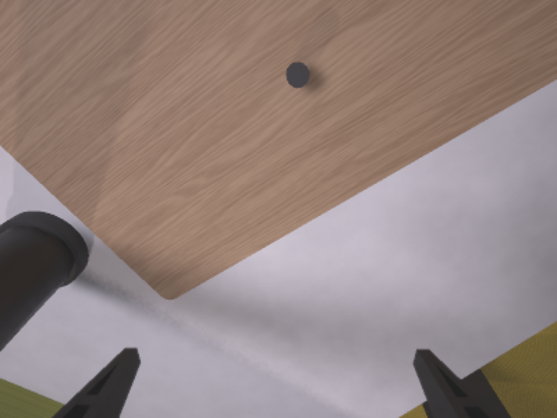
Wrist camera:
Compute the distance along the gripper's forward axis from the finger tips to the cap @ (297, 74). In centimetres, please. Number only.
21.7
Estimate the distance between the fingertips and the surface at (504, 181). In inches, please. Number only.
13.1
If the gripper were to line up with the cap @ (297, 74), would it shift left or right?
right
